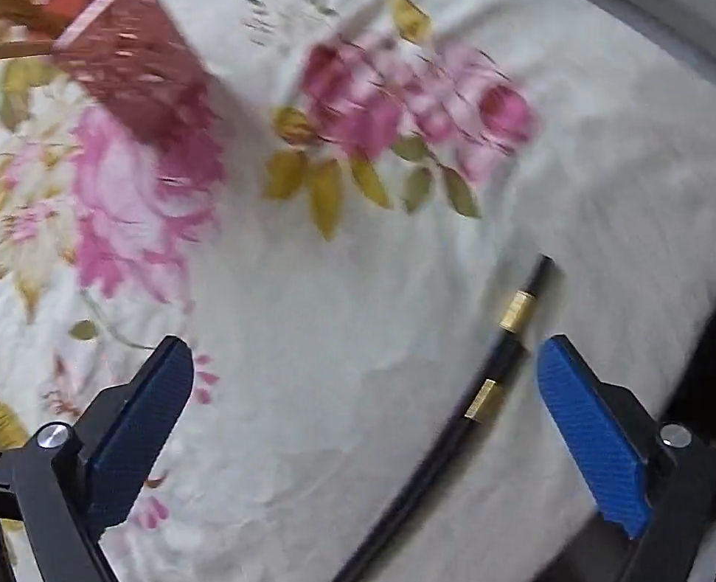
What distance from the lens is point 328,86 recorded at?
0.249 metres

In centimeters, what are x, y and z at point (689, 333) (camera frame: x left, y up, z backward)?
(-16.9, -2.9, -18.9)

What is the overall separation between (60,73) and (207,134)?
0.621ft

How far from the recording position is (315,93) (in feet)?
0.820

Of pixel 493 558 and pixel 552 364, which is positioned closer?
pixel 552 364

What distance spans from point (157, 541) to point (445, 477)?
0.162 m

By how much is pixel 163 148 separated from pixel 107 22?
0.307 ft

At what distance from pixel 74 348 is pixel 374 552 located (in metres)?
0.207

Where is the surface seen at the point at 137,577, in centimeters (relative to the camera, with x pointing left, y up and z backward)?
(12.8, -17.5, -20.6)

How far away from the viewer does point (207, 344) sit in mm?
231

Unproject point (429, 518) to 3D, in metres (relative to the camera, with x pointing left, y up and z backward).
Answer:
(-0.033, -0.110, -0.196)

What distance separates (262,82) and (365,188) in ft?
0.335

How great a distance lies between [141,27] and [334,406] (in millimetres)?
229

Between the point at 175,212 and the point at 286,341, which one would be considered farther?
the point at 175,212

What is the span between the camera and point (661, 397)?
187mm

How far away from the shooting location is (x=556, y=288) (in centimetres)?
20.7

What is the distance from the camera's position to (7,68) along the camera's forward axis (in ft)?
1.028

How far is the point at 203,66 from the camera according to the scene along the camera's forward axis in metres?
0.263

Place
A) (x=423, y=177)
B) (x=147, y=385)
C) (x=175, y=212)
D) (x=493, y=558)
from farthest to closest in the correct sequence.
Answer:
(x=175, y=212)
(x=423, y=177)
(x=493, y=558)
(x=147, y=385)

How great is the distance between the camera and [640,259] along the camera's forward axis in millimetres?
201

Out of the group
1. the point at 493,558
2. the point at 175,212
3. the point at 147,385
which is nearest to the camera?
the point at 147,385

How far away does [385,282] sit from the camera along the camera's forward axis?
0.730ft

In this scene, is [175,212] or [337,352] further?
[175,212]
